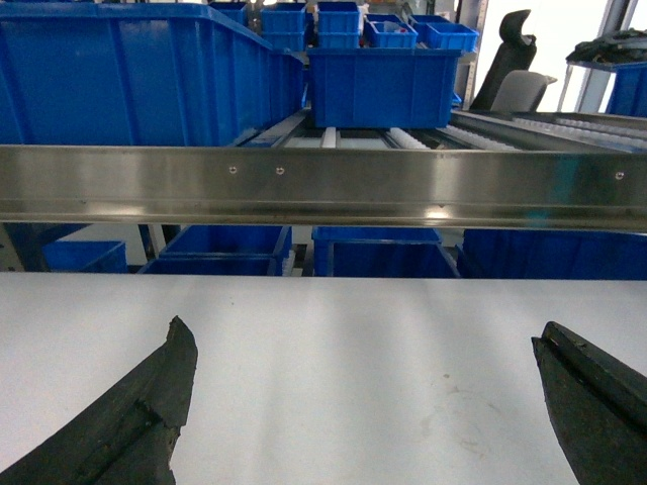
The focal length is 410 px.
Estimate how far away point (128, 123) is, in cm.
48.4
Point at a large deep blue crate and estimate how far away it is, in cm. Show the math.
Pixel: (423, 73)
Endpoints: (312, 88), (452, 88)
Size in the image = 452 - 312 = 140 px
Physical size ≈ 31.5 cm
Depth = focal length × physical size / size in the image = 410 × 31.5 / 140 = 92.2 cm
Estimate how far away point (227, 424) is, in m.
0.375
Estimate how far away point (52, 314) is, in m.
0.512
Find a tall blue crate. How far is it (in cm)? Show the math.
Pixel: (347, 252)
Endpoints: (314, 251), (446, 253)
Size in the image = √((446 - 314)² + (253 - 251)²) = 132 px
Physical size ≈ 40.2 cm
Depth = focal length × physical size / size in the image = 410 × 40.2 / 132 = 124.9 cm
